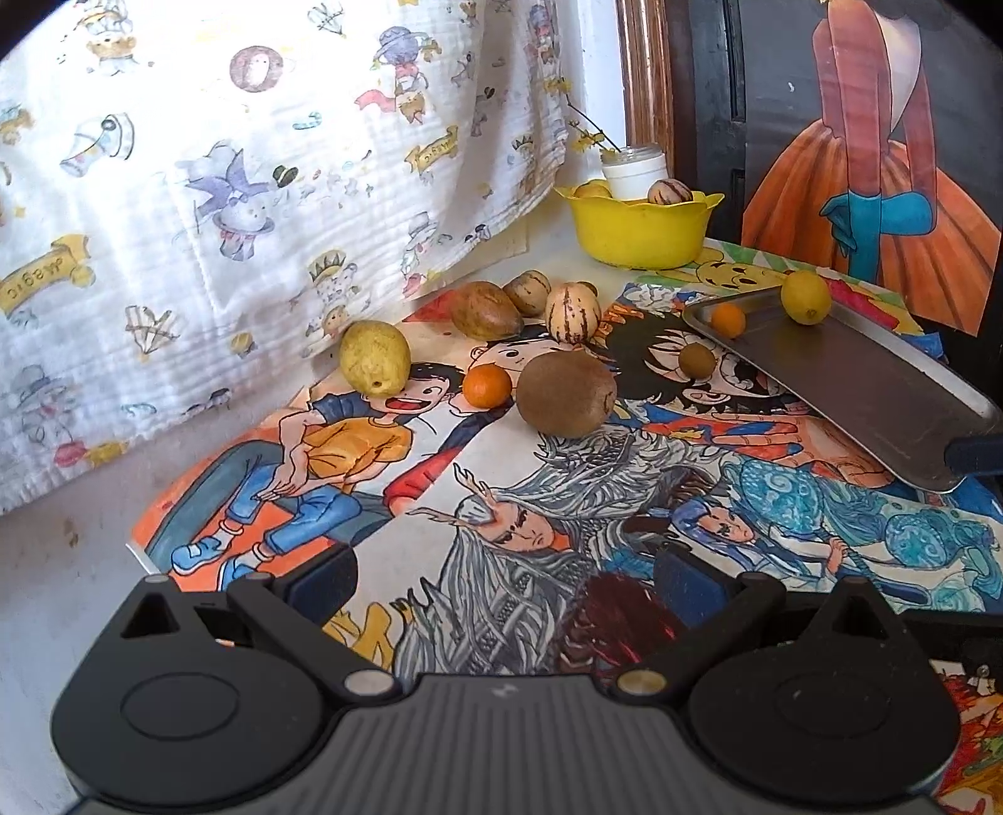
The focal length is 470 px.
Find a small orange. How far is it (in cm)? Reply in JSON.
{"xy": [486, 383], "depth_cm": 31.3}
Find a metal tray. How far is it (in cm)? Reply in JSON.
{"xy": [903, 405], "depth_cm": 27.9}
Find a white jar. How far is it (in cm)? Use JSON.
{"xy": [632, 171], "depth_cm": 47.7}
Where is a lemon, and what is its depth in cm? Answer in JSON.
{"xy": [806, 298], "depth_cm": 37.0}
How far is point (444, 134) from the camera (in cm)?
32.8
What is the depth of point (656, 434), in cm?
28.5
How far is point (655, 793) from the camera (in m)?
0.038
